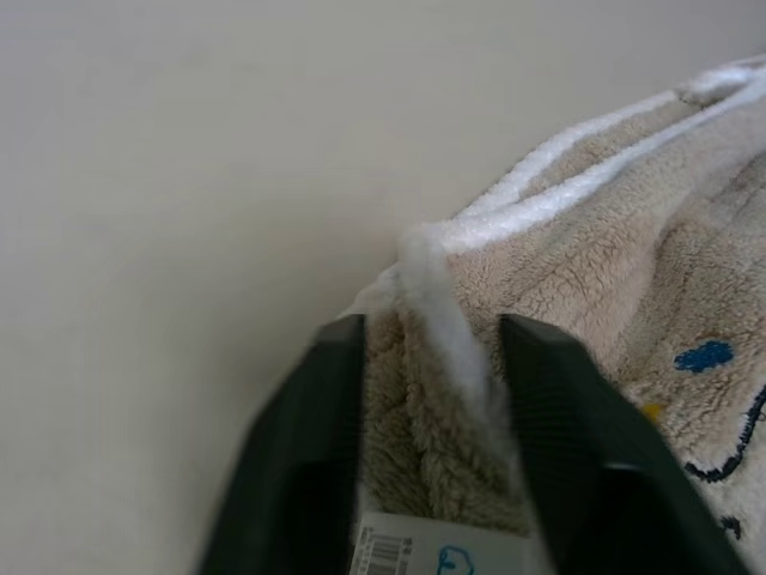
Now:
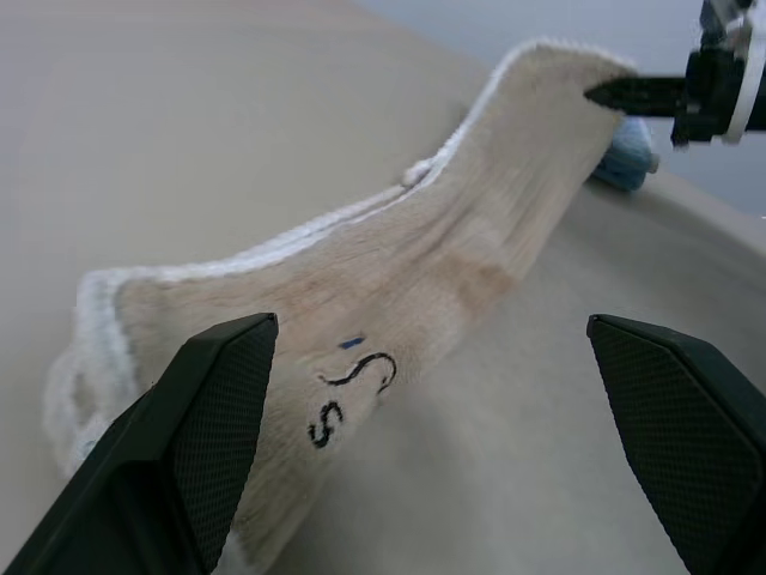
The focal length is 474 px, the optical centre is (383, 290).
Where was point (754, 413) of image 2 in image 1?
on the gripper
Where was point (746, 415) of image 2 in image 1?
on the gripper
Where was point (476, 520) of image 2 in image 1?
out of view
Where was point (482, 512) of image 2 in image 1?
out of view
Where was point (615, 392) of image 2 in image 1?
on the gripper
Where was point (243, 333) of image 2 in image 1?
on the gripper
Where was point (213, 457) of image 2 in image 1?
on the gripper
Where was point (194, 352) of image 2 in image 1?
on the gripper
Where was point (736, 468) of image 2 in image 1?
on the gripper
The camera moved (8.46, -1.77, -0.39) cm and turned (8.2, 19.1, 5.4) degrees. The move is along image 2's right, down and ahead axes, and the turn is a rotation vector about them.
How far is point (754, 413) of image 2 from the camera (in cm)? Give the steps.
Same point in image 1: it moves with the camera, so can't triangulate
Estimated depth ≈ 6.2 cm
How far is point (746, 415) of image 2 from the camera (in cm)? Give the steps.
Same point in image 1: it moves with the camera, so can't triangulate
Estimated depth ≈ 6.2 cm
